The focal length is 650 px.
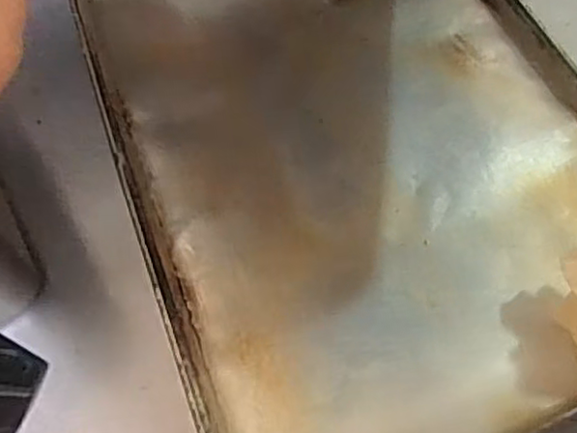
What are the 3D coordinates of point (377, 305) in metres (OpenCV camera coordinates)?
(0.073, 0.070, 0.505)

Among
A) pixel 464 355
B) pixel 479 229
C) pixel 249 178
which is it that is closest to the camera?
pixel 464 355

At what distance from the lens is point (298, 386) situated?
48.6 centimetres

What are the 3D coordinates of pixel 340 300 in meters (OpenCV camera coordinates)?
(0.044, 0.066, 0.514)

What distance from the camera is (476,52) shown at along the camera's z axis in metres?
0.61

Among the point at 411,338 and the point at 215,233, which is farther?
the point at 215,233

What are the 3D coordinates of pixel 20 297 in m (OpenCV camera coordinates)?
(-0.217, 0.067, 0.573)

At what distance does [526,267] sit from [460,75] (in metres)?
0.20

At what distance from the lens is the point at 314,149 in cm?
58.4

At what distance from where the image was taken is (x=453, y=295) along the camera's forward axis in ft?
1.63

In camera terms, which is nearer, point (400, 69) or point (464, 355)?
point (464, 355)

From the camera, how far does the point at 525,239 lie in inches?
20.00

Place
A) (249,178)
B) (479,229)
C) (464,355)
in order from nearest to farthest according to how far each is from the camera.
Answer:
1. (464,355)
2. (479,229)
3. (249,178)

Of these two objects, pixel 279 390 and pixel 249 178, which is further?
pixel 249 178

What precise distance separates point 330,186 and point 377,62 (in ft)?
0.47

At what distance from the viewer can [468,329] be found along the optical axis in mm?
481

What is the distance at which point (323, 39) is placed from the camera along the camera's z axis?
0.65 m

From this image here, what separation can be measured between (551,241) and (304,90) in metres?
0.27

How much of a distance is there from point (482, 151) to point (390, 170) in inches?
3.31

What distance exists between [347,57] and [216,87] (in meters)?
0.13

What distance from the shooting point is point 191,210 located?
1.882ft

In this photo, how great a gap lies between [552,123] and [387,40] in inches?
7.17

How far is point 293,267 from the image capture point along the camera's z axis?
0.54 meters
